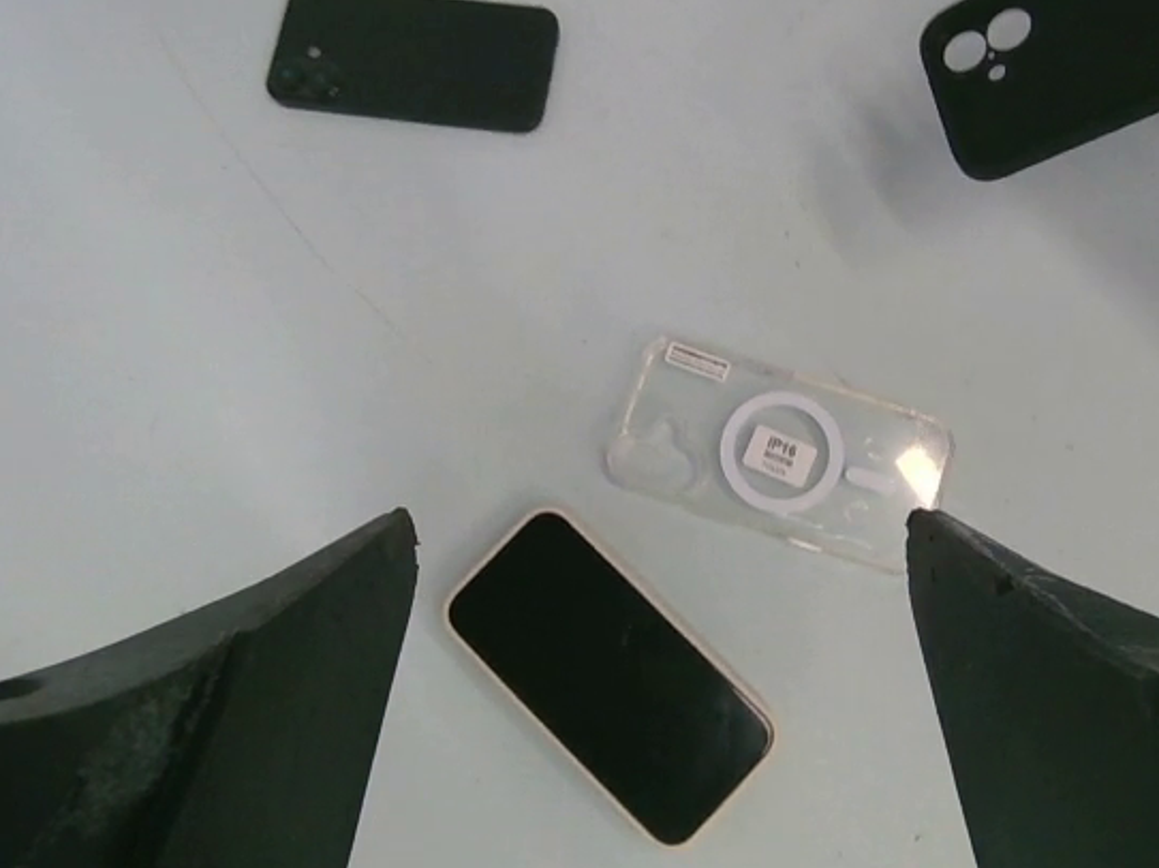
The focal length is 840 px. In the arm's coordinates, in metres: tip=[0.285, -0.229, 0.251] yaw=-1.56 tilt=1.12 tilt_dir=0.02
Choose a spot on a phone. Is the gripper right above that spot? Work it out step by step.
Phone: pixel (569, 636)
Where the gripper would land: (678, 593)
Error right in the image ≈ -0.048 m
Error up in the image ≈ -0.018 m
Image right, in the arm's axes = (cos(yaw), sin(yaw)) = (cos(-1.56), sin(-1.56)) = (0.011, -1.000)
Image up, in the arm's axes = (-sin(yaw), cos(yaw)) = (1.000, 0.011)
Move = error right × image right + error up × image up = -0.048 × (0.011, -1.000) + (-0.018) × (1.000, 0.011) = (-0.019, 0.048) m
Target = tip + move = (0.285, -0.229) + (-0.019, 0.048) = (0.266, -0.181) m
Distance to move = √((-0.019)² + 0.048²) = 0.052 m
Lined up (within 0.02 m)? 0.052 ≥ 0.02, so no
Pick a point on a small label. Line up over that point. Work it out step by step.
Small label: pixel (779, 456)
Where the gripper would land: (678, 593)
Error right in the image ≈ 0.047 m
Error up in the image ≈ 0.060 m
Image right, in the arm's axes = (cos(yaw), sin(yaw)) = (cos(-1.56), sin(-1.56)) = (0.011, -1.000)
Image up, in the arm's axes = (-sin(yaw), cos(yaw)) = (1.000, 0.011)
Move = error right × image right + error up × image up = 0.047 × (0.011, -1.000) + 0.060 × (1.000, 0.011) = (0.061, -0.046) m
Target = tip + move = (0.285, -0.229) + (0.061, -0.046) = (0.346, -0.275) m
Distance to move = √(0.061² + (-0.046)²) = 0.076 m
Lined up before moving (within 0.02 m)? 0.076 ≥ 0.02, so no
